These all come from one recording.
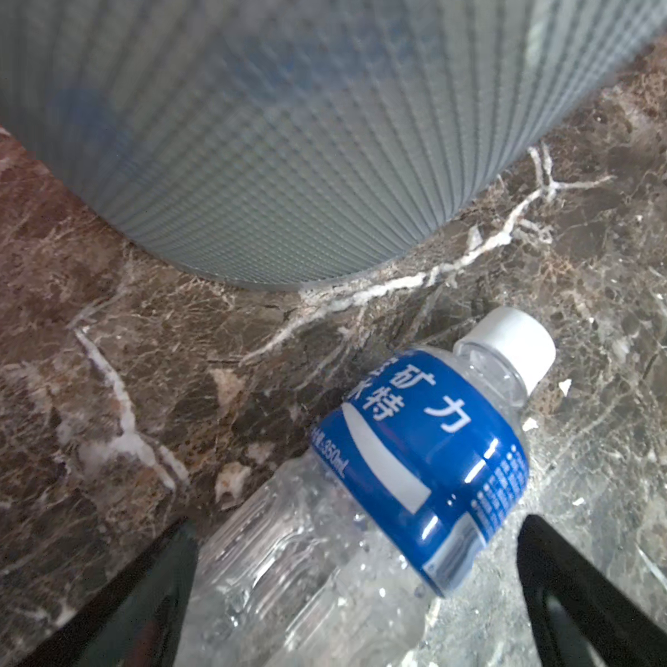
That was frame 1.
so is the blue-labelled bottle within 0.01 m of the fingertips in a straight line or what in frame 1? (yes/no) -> no
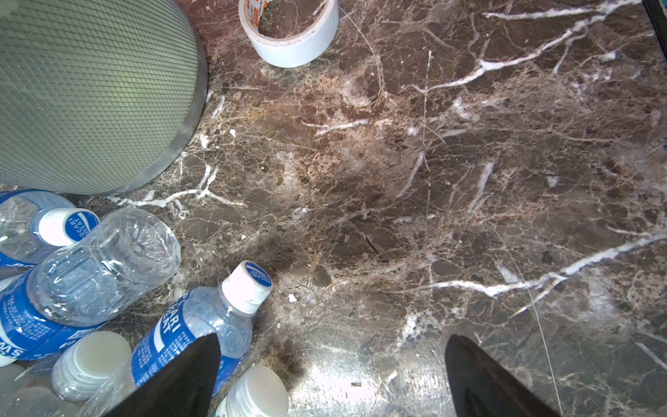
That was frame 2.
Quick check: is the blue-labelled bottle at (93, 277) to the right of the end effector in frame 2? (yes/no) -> no
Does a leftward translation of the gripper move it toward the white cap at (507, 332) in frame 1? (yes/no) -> no
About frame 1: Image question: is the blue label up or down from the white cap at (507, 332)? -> down
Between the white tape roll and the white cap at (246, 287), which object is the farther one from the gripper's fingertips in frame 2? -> the white tape roll
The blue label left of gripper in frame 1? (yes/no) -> no
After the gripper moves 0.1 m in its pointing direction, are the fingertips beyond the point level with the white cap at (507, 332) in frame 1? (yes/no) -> yes
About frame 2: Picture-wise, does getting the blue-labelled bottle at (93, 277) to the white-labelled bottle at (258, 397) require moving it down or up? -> down
